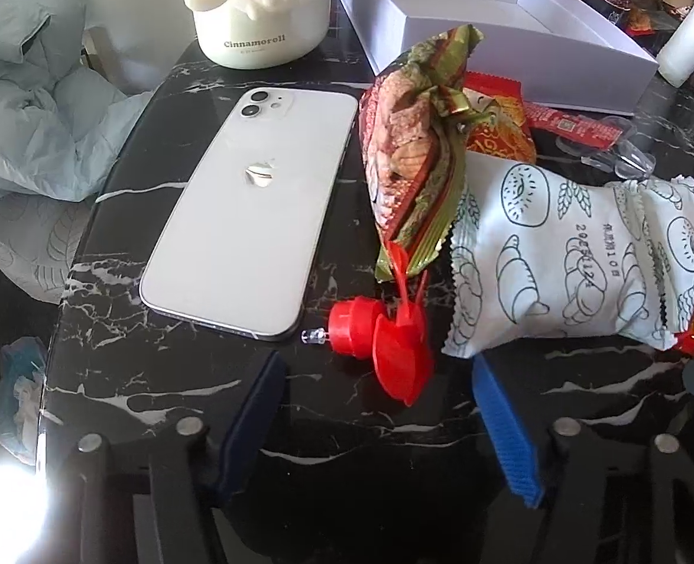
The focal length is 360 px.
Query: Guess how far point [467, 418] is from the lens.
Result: I'd say 12.2 centimeters.
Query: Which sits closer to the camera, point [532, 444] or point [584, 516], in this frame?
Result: point [584, 516]
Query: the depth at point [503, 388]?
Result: That's 9.3 centimeters.
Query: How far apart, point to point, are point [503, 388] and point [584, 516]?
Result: Just about 4.9 centimeters.
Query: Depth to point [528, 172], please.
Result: Roughly 12.3 centimeters from the viewpoint.
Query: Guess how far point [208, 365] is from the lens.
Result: 13.1 centimeters.
